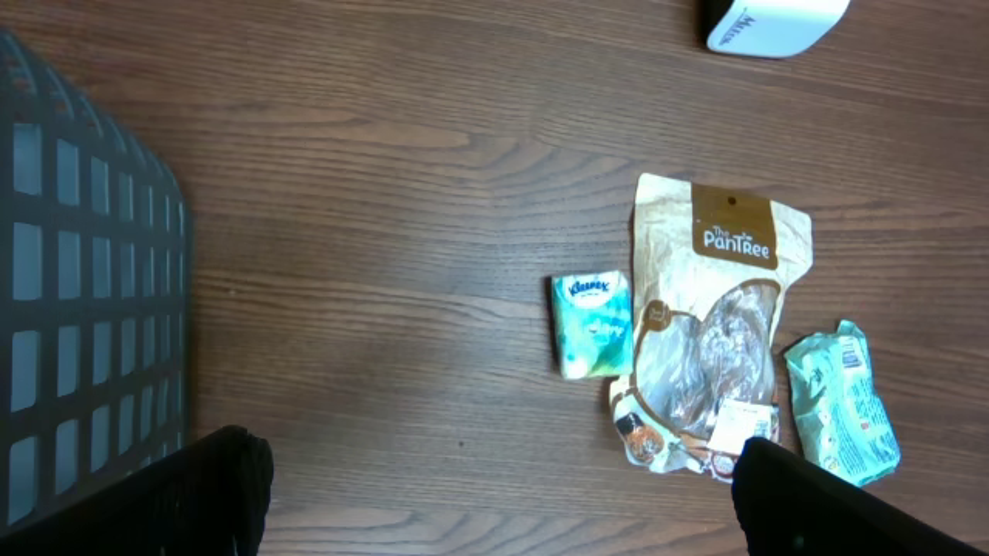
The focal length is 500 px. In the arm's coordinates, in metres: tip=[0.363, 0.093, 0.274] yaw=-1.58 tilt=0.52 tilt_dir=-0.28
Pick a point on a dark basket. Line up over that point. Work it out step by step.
Dark basket: at (78, 309)
Where the gripper would land: (437, 340)
Gap right in the picture: about -0.151 m
Gap up in the picture: about 0.025 m
Picture right, in the arm's axes = (cos(yaw), sin(yaw)) = (cos(-1.58), sin(-1.58)) = (-0.009, -1.000)
Picture up, in the arm's axes = (-sin(yaw), cos(yaw)) = (1.000, -0.009)
Move = gap right * picture right + gap up * picture up = -0.151 * (-0.009, -1.000) + 0.025 * (1.000, -0.009) = (0.026, 0.151) m
New position = tip + move = (0.363, 0.093) + (0.026, 0.151) = (0.389, 0.244) m
Length of the move = sqrt(0.026^2 + 0.151^2) = 0.153 m
Already lined up (within 0.02 m)? 0.153 >= 0.02, so no
